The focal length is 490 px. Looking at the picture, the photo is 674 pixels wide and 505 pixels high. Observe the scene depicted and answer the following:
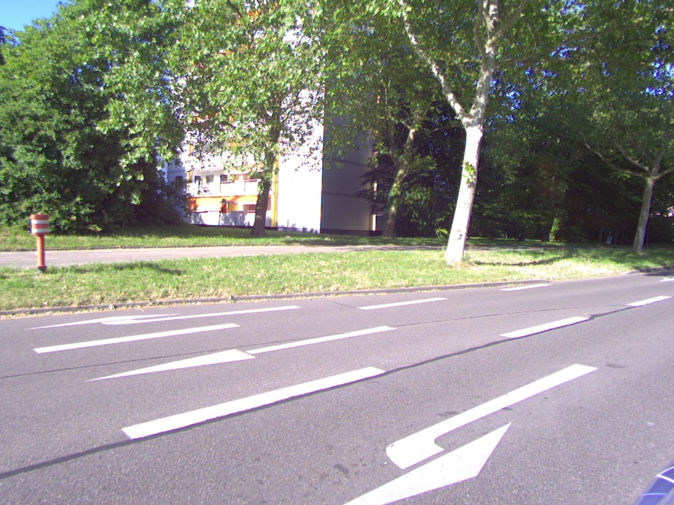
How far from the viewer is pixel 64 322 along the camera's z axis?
7.24 m

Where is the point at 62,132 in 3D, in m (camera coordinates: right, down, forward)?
(-9.68, -4.10, 16.12)

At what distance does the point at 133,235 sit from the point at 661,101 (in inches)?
1087

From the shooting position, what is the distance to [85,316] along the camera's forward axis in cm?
775

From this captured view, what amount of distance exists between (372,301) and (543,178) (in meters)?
34.2

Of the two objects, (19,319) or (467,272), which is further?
(467,272)

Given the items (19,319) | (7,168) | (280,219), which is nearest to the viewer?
(19,319)

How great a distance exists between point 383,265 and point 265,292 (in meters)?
5.33

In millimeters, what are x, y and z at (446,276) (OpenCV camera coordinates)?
(3090, 636, 14438)

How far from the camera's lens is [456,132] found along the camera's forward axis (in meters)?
36.4

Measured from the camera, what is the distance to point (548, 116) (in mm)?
39660

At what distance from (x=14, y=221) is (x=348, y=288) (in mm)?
11742

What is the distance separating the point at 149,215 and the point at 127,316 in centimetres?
1346

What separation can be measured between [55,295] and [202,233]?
1238 centimetres

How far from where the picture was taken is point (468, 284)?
14.3 m

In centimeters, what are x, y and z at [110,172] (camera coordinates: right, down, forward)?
(-850, -291, 1739)

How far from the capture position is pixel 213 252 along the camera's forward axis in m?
14.9

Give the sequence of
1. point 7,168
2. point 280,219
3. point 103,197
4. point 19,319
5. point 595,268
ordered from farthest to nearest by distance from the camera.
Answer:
1. point 280,219
2. point 595,268
3. point 103,197
4. point 7,168
5. point 19,319

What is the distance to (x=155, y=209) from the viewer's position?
819 inches

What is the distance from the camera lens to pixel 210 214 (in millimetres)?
47726

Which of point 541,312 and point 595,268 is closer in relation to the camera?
point 541,312

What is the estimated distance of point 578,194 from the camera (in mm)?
47431
